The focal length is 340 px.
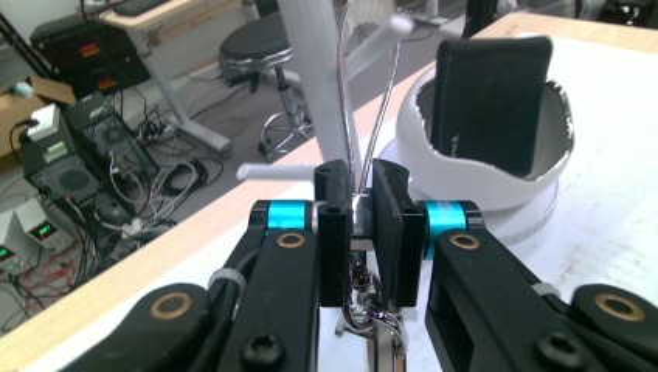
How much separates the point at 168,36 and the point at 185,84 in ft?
1.957

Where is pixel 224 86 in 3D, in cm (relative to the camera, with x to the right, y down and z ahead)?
(-63.8, -61.0, 204.2)

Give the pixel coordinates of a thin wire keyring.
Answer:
(371, 146)

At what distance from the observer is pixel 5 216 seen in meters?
1.289

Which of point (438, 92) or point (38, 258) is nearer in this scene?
point (438, 92)

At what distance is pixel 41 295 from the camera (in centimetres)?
120.0

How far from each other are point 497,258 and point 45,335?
15.49 inches

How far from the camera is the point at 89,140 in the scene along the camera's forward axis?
1308 millimetres

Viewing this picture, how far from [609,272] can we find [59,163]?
1.426 metres

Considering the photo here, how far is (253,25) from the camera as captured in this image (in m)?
1.134

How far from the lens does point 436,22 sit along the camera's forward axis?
79.23 inches

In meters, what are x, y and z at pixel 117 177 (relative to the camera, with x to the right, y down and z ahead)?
(-0.857, -0.035, 1.353)

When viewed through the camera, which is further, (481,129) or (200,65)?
(200,65)

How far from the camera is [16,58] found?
6.596 ft

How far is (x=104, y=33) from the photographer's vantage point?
83.05 inches

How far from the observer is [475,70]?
0.791 feet

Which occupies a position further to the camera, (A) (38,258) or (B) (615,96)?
(A) (38,258)

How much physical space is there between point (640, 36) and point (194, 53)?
1691 mm
